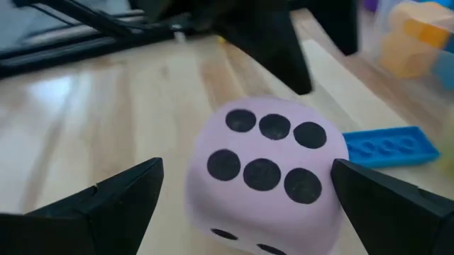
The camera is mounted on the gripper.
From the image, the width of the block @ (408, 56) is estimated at 0.056m.
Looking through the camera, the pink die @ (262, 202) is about 0.101m away.
